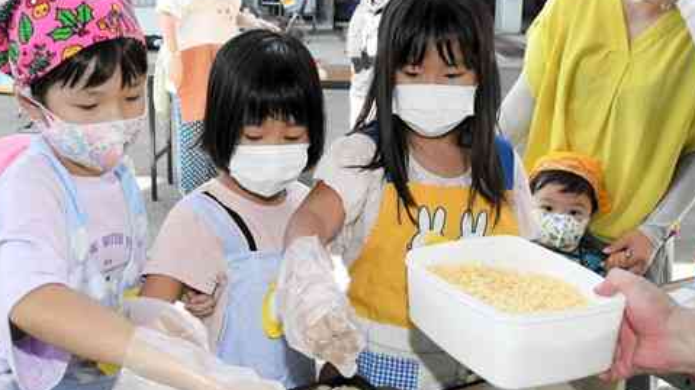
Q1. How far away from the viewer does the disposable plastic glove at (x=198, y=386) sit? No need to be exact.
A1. It's roughly 1016 mm from the lens.

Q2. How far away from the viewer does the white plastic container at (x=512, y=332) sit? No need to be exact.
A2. It's roughly 1098 mm from the lens.

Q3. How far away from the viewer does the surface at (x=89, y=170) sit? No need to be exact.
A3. It's roughly 1364 mm from the lens.

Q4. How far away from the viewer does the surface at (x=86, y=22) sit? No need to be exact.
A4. It's roughly 1265 mm from the lens.

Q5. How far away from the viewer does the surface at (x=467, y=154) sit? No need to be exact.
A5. It's roughly 1583 mm from the lens.

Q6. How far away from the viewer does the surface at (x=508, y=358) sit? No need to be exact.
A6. It's roughly 1105 mm from the lens.

